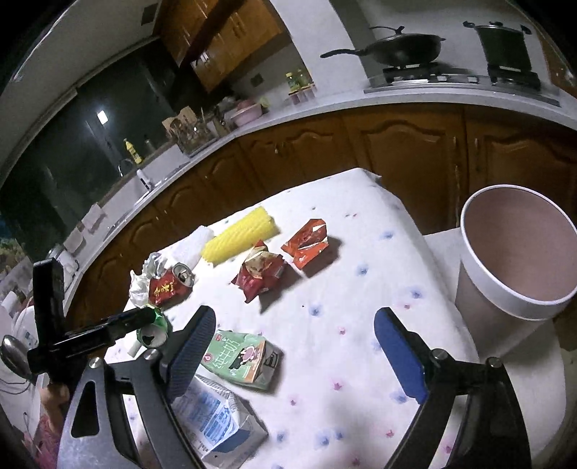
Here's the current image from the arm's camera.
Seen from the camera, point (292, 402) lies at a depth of 6.9 inches.
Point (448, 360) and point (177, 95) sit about 93.1 inches from each other.
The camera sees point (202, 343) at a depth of 3.7 inches.
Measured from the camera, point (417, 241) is 10.2 inches away.
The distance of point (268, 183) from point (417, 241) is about 53.0 inches.
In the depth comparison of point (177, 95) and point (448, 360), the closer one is point (448, 360).
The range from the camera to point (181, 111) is 55.3 inches.
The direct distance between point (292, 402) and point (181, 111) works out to 78.1 inches.
